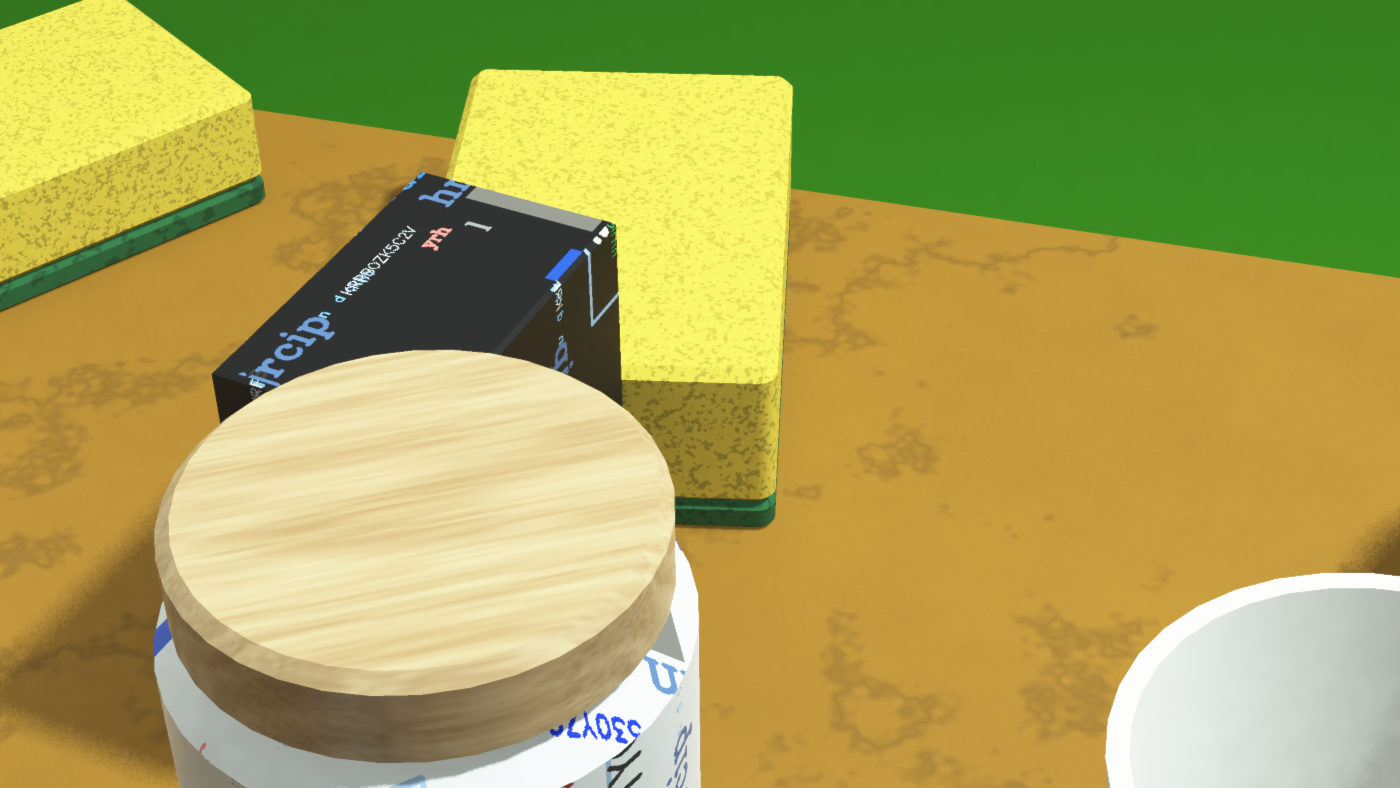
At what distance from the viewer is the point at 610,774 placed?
28.0cm

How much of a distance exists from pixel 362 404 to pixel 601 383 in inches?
3.99

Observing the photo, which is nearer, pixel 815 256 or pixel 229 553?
pixel 229 553

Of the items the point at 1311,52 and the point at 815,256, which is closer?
the point at 815,256

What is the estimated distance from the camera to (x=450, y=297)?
1.207ft

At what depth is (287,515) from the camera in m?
0.283

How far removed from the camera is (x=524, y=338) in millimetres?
364

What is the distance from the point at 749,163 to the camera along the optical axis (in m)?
0.478

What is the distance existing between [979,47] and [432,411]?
1.890 metres

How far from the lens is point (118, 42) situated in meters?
0.536

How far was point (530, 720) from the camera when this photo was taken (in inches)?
10.61

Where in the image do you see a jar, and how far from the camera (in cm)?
(427, 587), 27.3 cm

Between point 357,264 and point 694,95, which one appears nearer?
point 357,264

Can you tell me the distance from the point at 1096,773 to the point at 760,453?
0.283ft

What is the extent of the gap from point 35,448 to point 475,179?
103 mm

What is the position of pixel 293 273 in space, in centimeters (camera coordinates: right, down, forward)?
(-9.0, -2.7, 51.4)

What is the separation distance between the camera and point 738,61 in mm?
2121

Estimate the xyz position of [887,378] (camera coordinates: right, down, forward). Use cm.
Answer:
(3.9, -0.3, 48.3)
